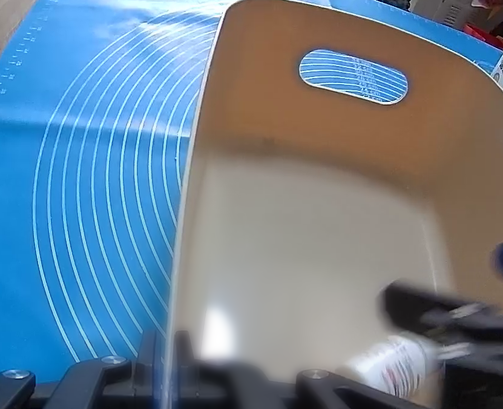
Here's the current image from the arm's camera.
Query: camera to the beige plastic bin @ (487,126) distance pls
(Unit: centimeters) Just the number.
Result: 27.9
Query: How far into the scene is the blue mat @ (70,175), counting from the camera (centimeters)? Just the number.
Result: 28.5
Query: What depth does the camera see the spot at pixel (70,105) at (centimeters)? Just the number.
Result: 32.4
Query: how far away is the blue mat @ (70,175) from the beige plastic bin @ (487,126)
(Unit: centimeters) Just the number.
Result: 28.7
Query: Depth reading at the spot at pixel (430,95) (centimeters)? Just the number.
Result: 30.1
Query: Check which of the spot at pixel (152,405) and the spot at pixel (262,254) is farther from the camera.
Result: spot at pixel (262,254)
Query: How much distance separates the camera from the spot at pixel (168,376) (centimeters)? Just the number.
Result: 10.6
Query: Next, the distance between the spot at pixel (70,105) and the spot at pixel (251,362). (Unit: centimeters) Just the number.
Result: 23.1
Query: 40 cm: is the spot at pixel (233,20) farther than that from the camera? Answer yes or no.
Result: No
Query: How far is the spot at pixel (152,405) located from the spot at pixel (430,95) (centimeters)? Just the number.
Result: 28.5
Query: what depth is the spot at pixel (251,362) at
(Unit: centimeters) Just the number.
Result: 23.6
